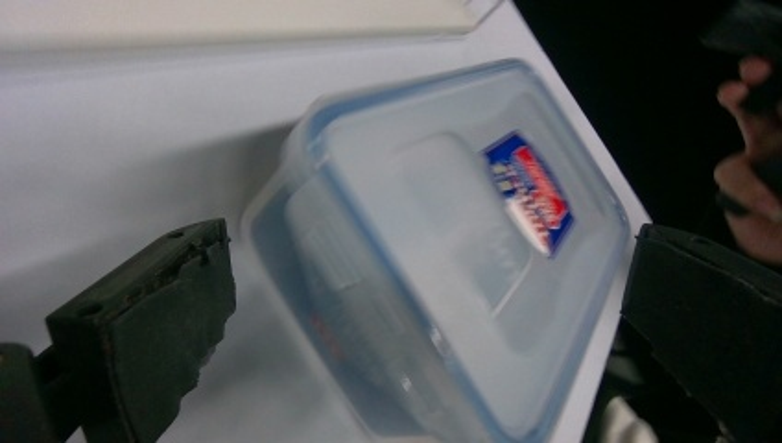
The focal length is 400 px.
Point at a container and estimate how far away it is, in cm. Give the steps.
Position in the image: (438, 231)
Edge pixels: (352, 93), (556, 418)
Size in pixels = √((556 − 352)² + (418 − 93)²) = 384 px
Physical size ≈ 12.4 cm
Distance from the camera = focal length × physical size / size in pixels = 400 × 12.4 / 384 = 12.9 cm
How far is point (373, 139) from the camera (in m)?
0.130
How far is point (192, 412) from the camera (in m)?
0.127
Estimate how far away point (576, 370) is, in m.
0.143
